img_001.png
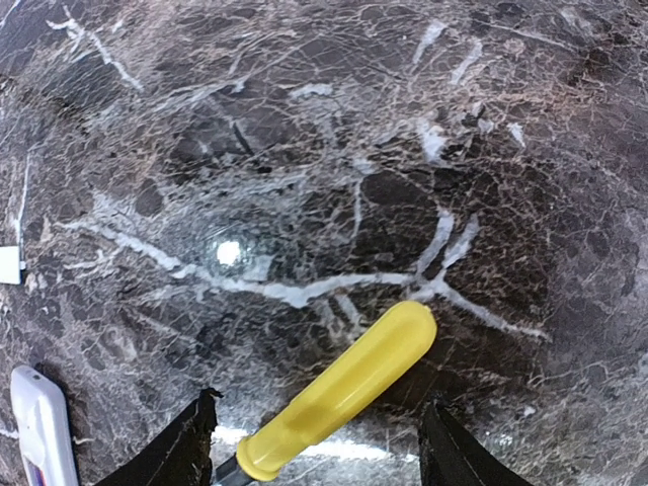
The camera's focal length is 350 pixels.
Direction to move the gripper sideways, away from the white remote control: right.
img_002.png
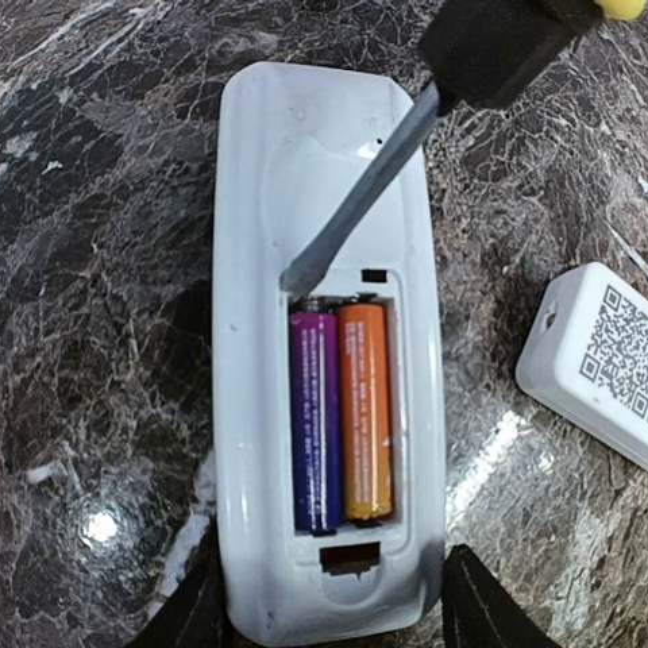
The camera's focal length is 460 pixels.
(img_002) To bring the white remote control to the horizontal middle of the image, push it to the left.
